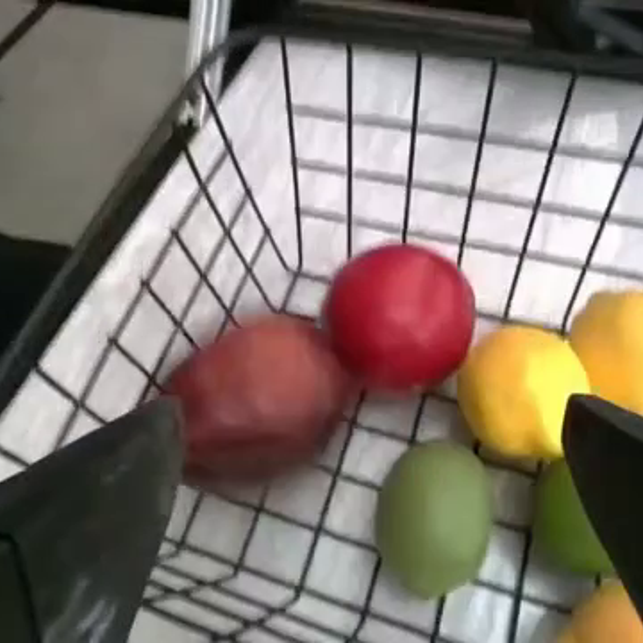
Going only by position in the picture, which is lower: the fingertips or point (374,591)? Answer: Point (374,591)
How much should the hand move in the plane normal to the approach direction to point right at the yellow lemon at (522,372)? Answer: Right 6.7 centimetres, down 4.0 centimetres
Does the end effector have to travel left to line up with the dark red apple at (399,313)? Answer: No
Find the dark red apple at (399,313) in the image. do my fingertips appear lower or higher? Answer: Lower
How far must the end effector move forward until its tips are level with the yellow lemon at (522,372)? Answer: 10.8 centimetres
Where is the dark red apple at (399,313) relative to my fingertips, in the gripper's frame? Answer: Right 2.0 centimetres, down 2.2 centimetres, forward 12.4 centimetres
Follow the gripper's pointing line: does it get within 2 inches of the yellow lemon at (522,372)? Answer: No
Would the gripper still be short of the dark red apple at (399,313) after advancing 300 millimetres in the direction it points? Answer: No
